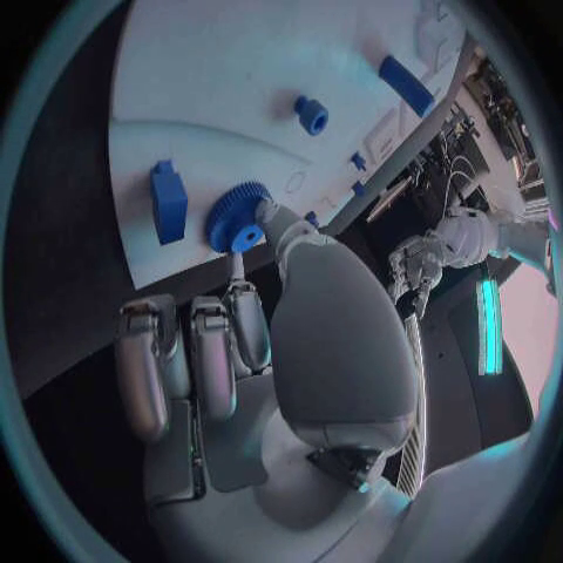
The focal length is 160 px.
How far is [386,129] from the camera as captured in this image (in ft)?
0.44

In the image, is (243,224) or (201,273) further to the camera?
(201,273)

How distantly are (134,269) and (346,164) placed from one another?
243 millimetres

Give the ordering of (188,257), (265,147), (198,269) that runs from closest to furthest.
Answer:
1. (265,147)
2. (188,257)
3. (198,269)

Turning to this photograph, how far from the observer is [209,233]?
0.11m

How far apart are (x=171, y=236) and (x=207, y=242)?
0.07 m

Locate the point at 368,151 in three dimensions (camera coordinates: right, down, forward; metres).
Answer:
(0.130, -0.146, 0.173)

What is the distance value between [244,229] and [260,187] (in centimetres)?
3.0

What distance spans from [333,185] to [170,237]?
0.714 feet

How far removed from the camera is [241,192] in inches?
4.00

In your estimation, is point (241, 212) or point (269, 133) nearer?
point (269, 133)

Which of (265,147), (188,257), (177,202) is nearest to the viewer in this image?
(177,202)

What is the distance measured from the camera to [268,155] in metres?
0.10

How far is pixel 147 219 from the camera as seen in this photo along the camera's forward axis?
70 mm

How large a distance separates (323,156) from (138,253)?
0.17m

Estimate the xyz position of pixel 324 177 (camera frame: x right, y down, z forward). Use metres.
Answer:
(0.057, -0.100, 0.171)

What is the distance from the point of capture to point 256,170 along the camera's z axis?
101mm

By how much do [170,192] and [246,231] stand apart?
0.07m

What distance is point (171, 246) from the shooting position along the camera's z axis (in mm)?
103

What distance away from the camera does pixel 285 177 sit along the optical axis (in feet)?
0.42

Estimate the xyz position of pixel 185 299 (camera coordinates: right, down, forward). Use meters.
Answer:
(-0.133, 0.022, 0.210)

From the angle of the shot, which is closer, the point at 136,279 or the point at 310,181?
the point at 136,279

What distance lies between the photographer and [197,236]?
116mm
